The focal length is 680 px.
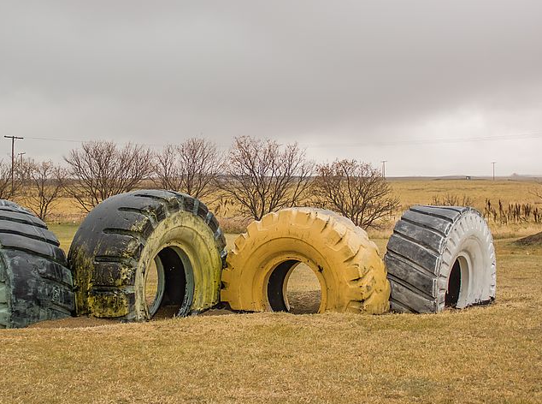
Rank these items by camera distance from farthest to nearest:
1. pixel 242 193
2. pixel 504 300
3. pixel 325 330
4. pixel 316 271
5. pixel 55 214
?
1. pixel 55 214
2. pixel 242 193
3. pixel 504 300
4. pixel 316 271
5. pixel 325 330

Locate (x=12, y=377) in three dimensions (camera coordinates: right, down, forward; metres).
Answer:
(-2.00, 1.35, 5.12)

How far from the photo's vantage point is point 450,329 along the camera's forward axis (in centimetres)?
715

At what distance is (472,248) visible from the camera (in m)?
9.38

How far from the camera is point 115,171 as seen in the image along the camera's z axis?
5114 cm

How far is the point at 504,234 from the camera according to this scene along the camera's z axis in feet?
99.6

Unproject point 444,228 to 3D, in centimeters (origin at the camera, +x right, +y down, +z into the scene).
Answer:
(212, 32, 837)

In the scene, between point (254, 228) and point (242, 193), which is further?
point (242, 193)

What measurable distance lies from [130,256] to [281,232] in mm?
2001

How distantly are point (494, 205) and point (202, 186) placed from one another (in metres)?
28.7

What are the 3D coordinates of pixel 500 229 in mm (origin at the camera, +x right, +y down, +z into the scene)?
(10996, 1344, 33087)

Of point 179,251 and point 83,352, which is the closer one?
point 83,352

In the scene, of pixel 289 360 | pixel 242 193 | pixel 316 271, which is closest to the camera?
pixel 289 360

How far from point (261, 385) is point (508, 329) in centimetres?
344

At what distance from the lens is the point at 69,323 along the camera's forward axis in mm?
7153

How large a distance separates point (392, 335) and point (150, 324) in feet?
8.26

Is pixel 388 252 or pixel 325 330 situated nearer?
pixel 325 330

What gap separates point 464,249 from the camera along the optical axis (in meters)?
9.24

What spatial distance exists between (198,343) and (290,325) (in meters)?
1.20

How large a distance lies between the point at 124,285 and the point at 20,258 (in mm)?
1130

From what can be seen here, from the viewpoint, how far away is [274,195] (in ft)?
133

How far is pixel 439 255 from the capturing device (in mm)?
8107

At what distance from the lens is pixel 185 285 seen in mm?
8886
